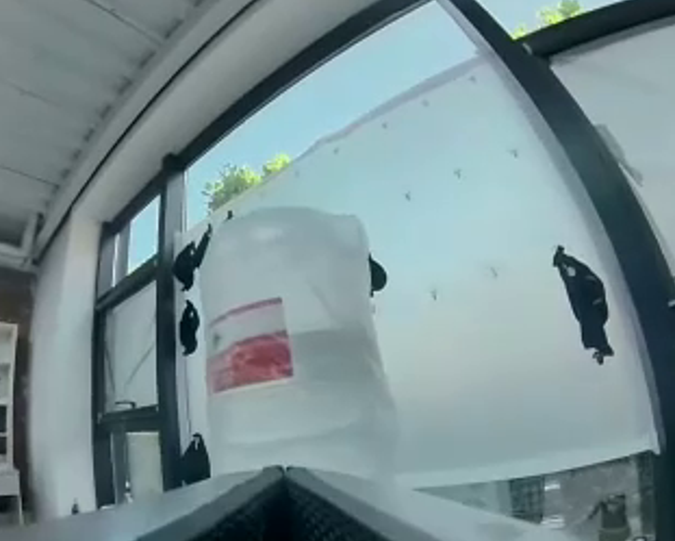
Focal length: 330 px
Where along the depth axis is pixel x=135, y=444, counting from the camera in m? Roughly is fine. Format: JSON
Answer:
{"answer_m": 1.6}
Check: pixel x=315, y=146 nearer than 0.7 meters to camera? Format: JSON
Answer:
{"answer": false}
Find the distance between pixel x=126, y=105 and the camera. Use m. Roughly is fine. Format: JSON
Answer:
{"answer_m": 1.6}
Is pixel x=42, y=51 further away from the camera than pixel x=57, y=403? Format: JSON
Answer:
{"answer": false}
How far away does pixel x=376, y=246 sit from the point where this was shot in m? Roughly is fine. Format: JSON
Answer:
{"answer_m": 1.1}
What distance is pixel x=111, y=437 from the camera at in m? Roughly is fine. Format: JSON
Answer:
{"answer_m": 1.7}
